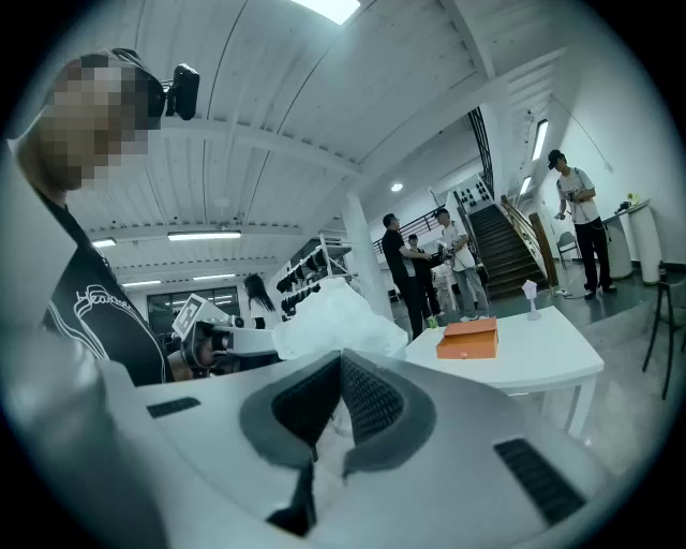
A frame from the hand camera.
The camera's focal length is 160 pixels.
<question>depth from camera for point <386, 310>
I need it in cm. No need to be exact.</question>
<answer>It's about 207 cm away.</answer>
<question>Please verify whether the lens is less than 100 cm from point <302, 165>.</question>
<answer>no</answer>
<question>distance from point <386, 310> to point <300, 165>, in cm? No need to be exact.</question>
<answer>Around 222 cm.</answer>
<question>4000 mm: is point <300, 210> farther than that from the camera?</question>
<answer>no</answer>
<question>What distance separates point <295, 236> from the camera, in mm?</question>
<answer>Point <295, 236> sits about 3387 mm away.</answer>
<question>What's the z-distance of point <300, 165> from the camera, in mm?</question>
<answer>Looks like 1857 mm.</answer>
